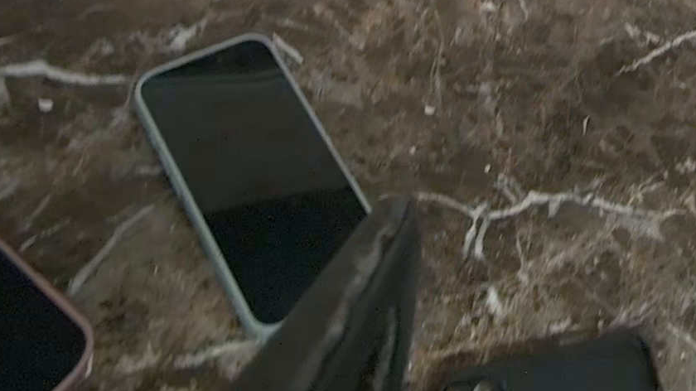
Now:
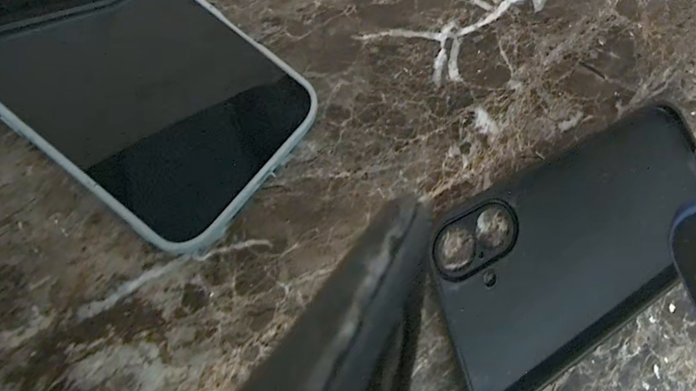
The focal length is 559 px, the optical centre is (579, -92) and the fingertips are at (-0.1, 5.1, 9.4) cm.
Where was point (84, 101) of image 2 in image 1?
[227, 183]
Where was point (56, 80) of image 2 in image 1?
[213, 160]
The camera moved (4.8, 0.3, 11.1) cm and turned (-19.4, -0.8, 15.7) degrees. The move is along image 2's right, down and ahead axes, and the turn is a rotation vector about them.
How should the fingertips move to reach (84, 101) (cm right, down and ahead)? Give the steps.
Match in image 1: (227, 183)
Lens distortion: small
Corrected for the turn = (227, 183) rotated by (19.4, 0.8, -15.7) degrees = (331, 46)
Shift in x = 331 - 84 = 247 px
Pixels from centre = 331 - 579 = -248 px
Depth = (focal length * move right - pixels from centre * move ahead) / shift = (559 * 4.8 - (-248) * 11.1) / 247 = (2683.2 - (-2752.8)) / 247 = 5436 / 247 = 22.0 cm
Right of the camera ≈ -19.6 cm
Down from the camera ≈ 7.1 cm
From the fingertips = (right, down, depth) - fingertips = (-19.6, 7.1, 22.0) - (-0.1, 5.1, 9.4) = (-19.5, 2.0, 12.6) cm
Between the fingers? no
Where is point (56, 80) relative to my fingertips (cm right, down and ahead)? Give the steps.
Match in image 1: (213, 160)
Lens distortion: small
Corrected for the turn = (213, 160) rotated by (19.4, 0.8, -15.7) degrees = (311, 32)
Shift in x = 311 - 56 = 255 px
Pixels from centre = 311 - 579 = -268 px
Depth = (focal length * move right - pixels from centre * move ahead) / shift = (559 * 4.8 - (-268) * 11.1) / 255 = (2683.2 - (-2974.8)) / 255 = 5658 / 255 = 22.2 cm
Right of the camera ≈ -20.9 cm
Down from the camera ≈ 6.4 cm
From the fingertips = (right, down, depth) - fingertips = (-20.9, 6.4, 22.2) - (-0.1, 5.1, 9.4) = (-20.8, 1.3, 12.8) cm
Between the fingers? no
